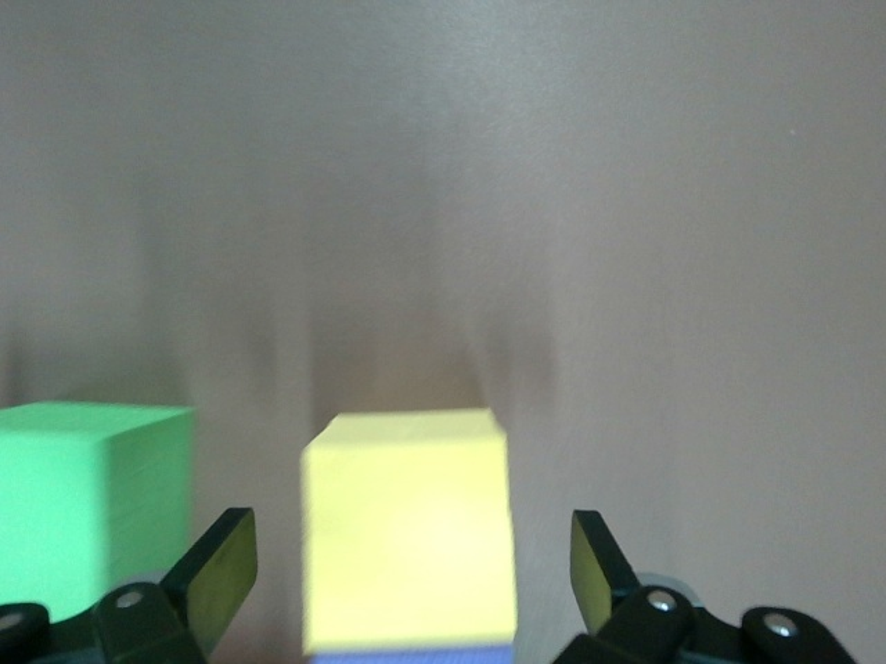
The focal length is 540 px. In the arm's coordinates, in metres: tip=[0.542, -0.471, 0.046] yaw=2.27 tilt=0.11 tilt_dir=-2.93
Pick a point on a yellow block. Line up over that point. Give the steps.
Yellow block: at (407, 526)
Spot straight below the gripper: (413, 540)
Error right in the picture ≈ -0.001 m
Error up in the picture ≈ 0.008 m
Picture right, in the arm's axes = (cos(yaw), sin(yaw)) = (cos(2.27), sin(2.27)) = (-0.644, 0.765)
Picture up, in the arm's axes = (-sin(yaw), cos(yaw)) = (-0.765, -0.644)
Move = error right × picture right + error up × picture up = -0.001 × (-0.644, 0.765) + 0.008 × (-0.765, -0.644) = (-0.005, -0.006) m
Target = tip + move = (0.542, -0.471) + (-0.005, -0.006) = (0.537, -0.477) m
Distance to move = √((-0.005)² + (-0.006)²) = 0.008 m
Lined up before the move (within 0.02 m)? 0.008 < 0.02, so yes
